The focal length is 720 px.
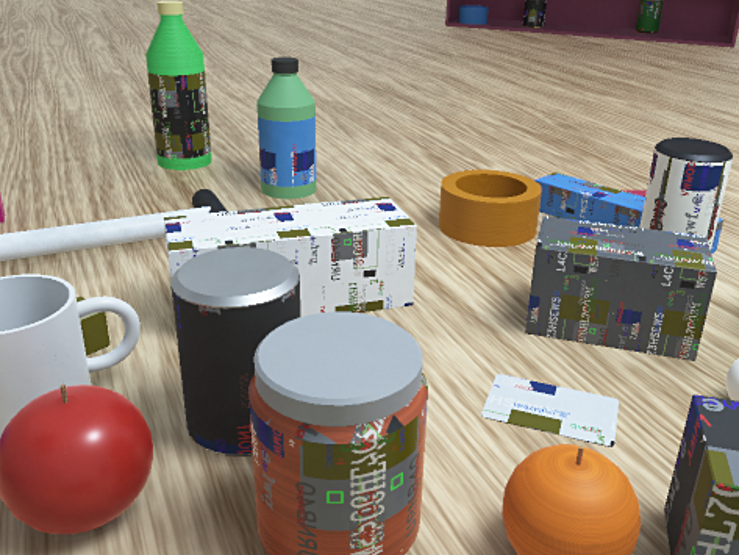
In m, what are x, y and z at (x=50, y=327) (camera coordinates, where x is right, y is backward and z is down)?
(-0.192, -0.440, 0.030)

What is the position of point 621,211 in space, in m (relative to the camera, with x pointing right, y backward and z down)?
(0.264, -0.747, -0.069)

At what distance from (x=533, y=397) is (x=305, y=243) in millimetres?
206

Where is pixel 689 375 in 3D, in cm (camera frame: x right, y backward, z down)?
(23.6, -52.8, 7.3)

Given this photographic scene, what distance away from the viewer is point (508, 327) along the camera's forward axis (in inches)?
23.11

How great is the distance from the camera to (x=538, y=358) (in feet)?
1.791

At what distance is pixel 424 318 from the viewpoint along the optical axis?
599mm

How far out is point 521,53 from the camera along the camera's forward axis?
1.819 meters

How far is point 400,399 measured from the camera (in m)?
0.326

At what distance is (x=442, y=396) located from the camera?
1.646 feet

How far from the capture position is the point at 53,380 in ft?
1.486

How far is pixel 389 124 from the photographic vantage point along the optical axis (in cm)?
116.1

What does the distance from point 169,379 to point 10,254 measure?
262mm

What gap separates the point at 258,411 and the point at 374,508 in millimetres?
70

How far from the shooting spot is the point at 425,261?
0.697 meters
